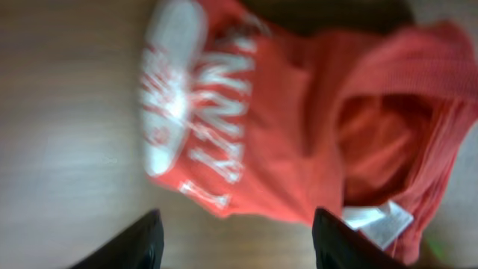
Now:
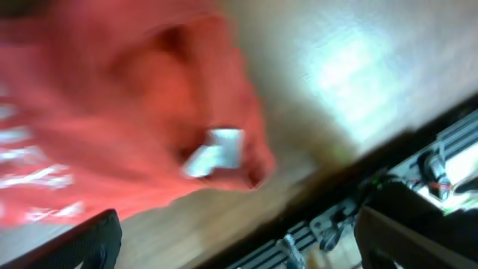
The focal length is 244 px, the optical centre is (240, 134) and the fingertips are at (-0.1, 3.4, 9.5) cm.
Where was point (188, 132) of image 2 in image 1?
[362, 188]
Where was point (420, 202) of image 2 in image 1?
out of view
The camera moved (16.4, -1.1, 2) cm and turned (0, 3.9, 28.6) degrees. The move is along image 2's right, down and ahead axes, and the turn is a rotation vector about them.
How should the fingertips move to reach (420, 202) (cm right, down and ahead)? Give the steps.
In image 1: out of view, so can't triangulate
Depth ~ 26.5 cm
Right of the camera ~ 19.9 cm
Down from the camera ~ 7.5 cm
From the fingertips = (right, down, depth) - fingertips = (19.9, 7.5, 26.5) - (-0.1, 3.4, 9.5) = (20.0, 4.1, 17.0) cm
Between the fingers? no
